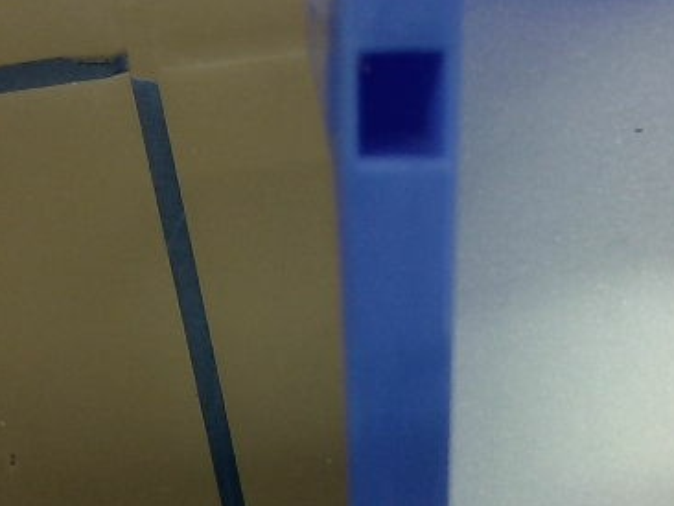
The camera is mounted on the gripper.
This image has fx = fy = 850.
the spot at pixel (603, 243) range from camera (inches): 10
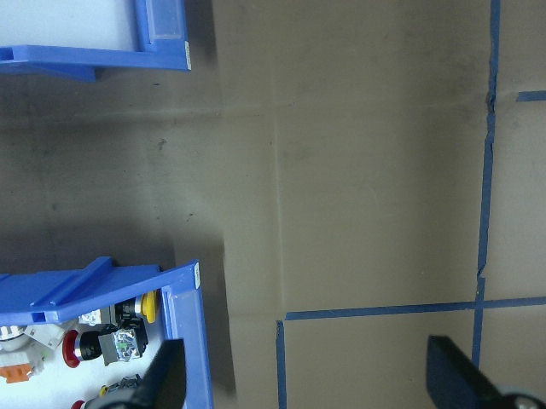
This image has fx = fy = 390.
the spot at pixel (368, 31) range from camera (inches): 16
